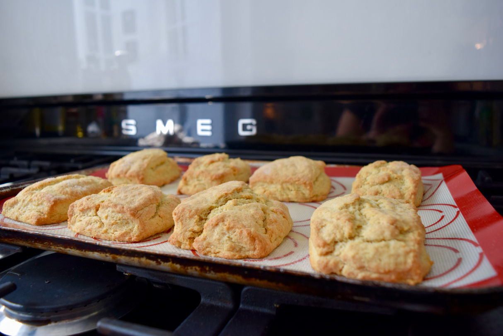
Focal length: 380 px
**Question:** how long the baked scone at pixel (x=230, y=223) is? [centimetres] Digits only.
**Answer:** 9.5

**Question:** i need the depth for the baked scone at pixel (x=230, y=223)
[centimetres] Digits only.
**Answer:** 29.7

